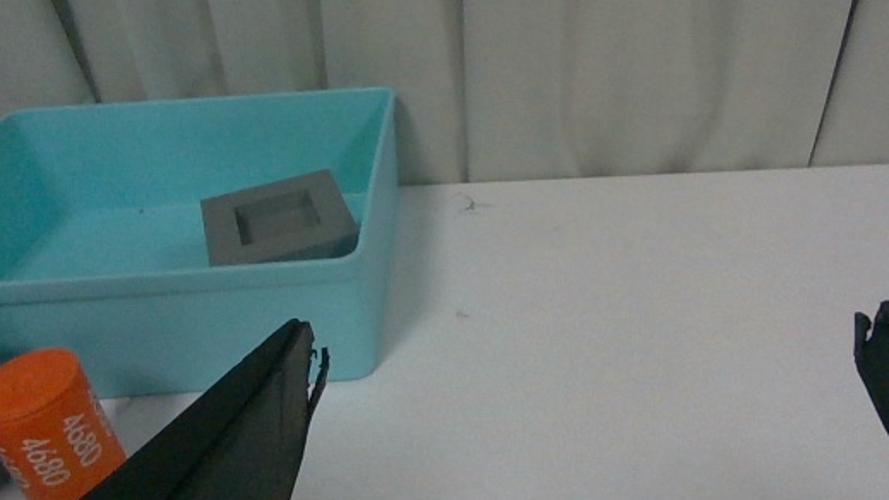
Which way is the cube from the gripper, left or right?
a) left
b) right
a
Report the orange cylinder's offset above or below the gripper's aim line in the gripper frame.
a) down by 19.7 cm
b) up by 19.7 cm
a
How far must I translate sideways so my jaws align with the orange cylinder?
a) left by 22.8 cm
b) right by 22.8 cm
a
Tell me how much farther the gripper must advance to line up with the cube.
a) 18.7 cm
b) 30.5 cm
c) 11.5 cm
b
